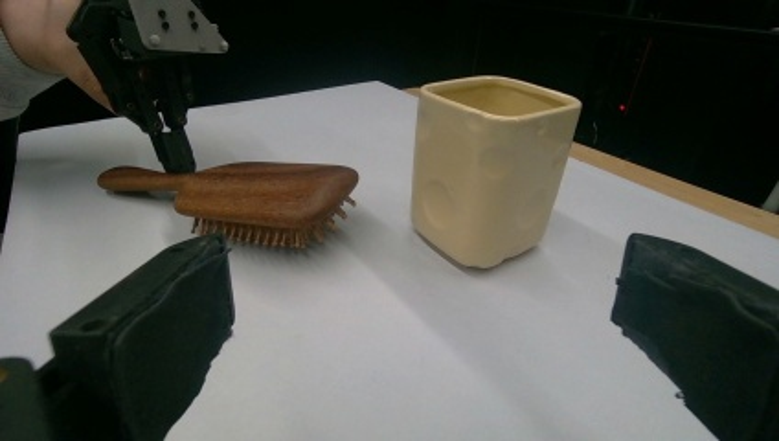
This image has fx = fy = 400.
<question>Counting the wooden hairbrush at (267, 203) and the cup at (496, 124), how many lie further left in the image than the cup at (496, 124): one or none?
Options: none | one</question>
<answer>one</answer>
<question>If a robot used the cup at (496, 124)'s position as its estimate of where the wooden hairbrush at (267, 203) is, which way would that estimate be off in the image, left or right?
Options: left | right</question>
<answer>right</answer>
